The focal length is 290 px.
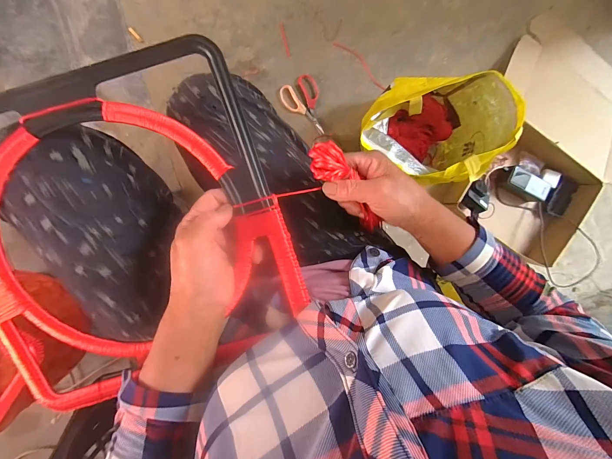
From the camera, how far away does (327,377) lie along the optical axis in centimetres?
23.2

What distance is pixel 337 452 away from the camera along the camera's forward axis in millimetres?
186

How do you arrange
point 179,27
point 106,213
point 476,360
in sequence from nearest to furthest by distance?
point 476,360
point 106,213
point 179,27

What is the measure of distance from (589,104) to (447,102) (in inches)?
17.58

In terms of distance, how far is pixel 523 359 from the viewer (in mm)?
224

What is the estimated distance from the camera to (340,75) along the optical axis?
729 millimetres

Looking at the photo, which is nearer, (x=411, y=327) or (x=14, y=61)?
(x=411, y=327)

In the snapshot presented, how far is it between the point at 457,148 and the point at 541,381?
24.81 inches

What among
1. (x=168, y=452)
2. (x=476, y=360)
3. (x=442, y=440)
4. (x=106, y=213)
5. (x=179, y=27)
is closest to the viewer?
(x=442, y=440)

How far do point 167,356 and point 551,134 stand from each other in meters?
1.051

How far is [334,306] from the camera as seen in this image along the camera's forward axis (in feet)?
0.913

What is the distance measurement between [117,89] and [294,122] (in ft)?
1.403

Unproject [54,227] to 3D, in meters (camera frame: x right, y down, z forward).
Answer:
(-0.253, -0.002, 0.289)

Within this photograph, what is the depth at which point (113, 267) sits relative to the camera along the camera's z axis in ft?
1.004

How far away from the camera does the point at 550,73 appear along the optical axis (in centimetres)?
78.2

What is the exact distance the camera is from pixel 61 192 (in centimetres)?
29.0

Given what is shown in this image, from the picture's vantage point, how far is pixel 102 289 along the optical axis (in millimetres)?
305

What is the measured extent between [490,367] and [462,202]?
0.589 meters

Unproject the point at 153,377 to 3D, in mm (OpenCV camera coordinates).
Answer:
(-144, 139, 269)

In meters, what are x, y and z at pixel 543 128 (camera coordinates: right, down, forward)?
(0.672, -0.287, 0.812)

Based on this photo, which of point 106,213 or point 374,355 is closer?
point 374,355

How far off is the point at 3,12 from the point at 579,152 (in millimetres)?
1503
